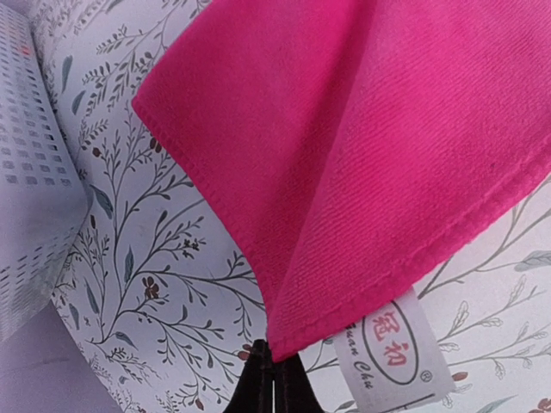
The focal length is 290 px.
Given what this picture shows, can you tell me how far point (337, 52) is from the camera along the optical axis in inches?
3.67

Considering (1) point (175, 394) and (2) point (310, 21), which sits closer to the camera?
(2) point (310, 21)

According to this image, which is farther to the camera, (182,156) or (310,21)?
(182,156)

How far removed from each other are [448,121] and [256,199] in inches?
2.98

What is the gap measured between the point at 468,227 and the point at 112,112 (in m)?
0.19

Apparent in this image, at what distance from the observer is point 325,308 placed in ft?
0.29

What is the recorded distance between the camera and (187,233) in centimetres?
14.5

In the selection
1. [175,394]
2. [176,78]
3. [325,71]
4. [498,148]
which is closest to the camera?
[498,148]

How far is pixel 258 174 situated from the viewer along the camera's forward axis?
11.3 centimetres

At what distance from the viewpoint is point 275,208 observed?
0.365 ft

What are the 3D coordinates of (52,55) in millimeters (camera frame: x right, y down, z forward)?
(-197, -132, 190)

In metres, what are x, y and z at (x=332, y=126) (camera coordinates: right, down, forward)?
(0.021, -0.026, 0.098)

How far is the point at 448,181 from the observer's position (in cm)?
8.2

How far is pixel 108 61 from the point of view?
0.15 meters

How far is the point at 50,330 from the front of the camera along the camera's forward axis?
0.27 m

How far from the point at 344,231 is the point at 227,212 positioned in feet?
0.17

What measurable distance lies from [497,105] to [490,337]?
9.2 cm
